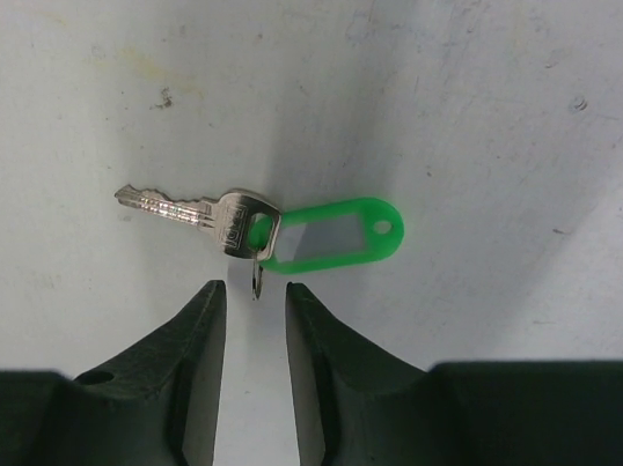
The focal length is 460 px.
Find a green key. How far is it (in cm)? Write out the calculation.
Pixel: (372, 227)
Edges: (275, 245), (402, 224)
Size in pixels = √((402 − 275)² + (245 − 224)²) = 129 px
True size ≈ 4.0 cm
Depth = focal length × true size / size in pixels = 460 × 4.0 / 129 = 14.3 cm
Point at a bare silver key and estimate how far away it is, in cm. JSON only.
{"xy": [225, 219], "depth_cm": 14.2}
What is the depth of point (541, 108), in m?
0.105
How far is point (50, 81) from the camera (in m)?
0.123
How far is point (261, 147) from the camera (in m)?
0.125
